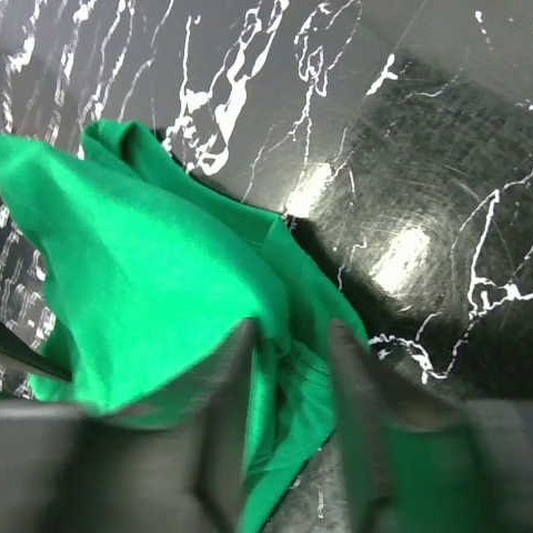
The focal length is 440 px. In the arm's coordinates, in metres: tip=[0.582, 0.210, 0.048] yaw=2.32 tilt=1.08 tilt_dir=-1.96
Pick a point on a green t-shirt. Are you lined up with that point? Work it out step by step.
Green t-shirt: at (159, 261)
Spot straight below the gripper: (321, 324)
Error right in the picture ≈ -0.065 m
Error up in the picture ≈ 0.025 m
Picture right, in the arm's axes = (cos(yaw), sin(yaw)) = (cos(2.32), sin(2.32)) = (-0.681, 0.732)
Picture up, in the arm's axes = (-sin(yaw), cos(yaw)) = (-0.732, -0.681)
Move = error right * picture right + error up * picture up = -0.065 * (-0.681, 0.732) + 0.025 * (-0.732, -0.681) = (0.026, -0.065) m
Goal = tip + move = (0.582, 0.210) + (0.026, -0.065) = (0.608, 0.145) m
Length of the move = sqrt(0.026^2 + (-0.065)^2) = 0.070 m
Lined up (within 0.02 m)? 0.070 >= 0.02, so no
